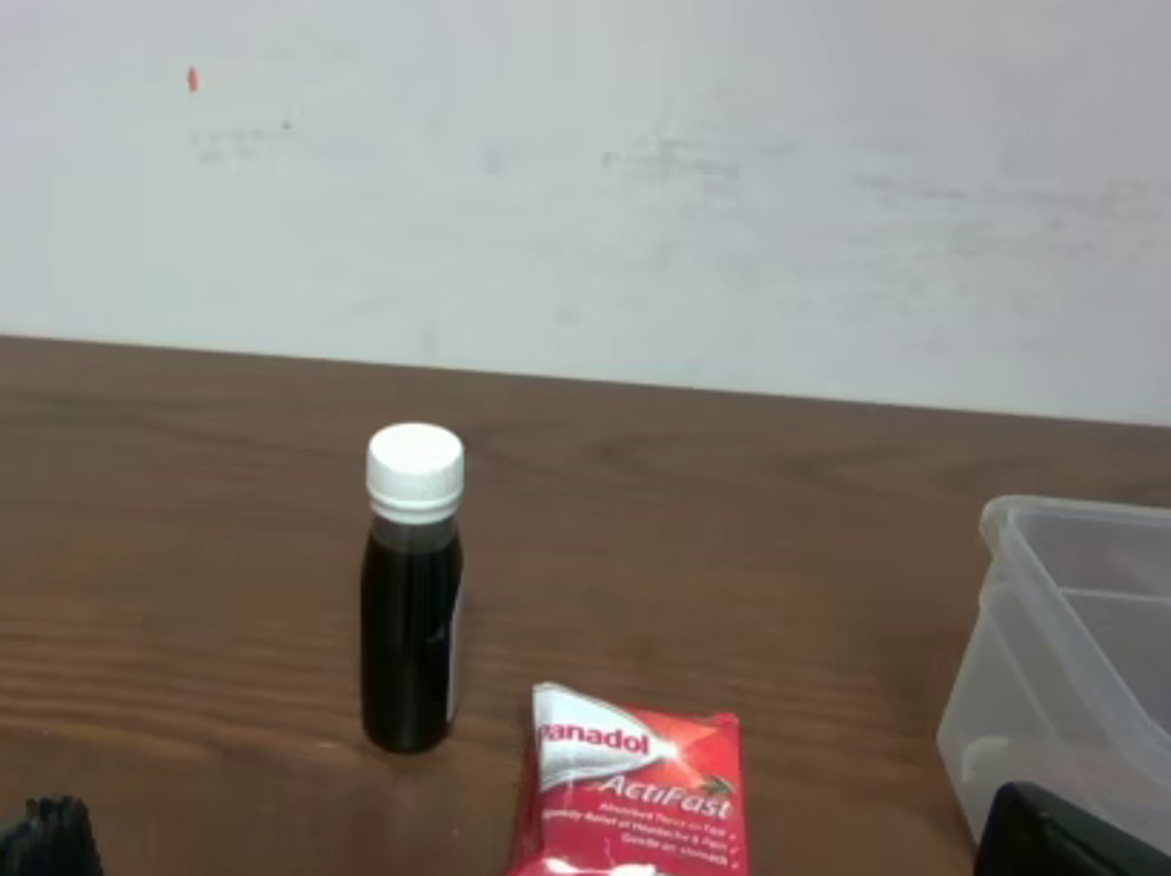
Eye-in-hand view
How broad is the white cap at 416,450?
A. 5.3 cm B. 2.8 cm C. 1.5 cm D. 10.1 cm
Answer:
B
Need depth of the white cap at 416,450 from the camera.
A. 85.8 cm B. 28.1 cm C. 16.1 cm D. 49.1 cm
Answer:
B
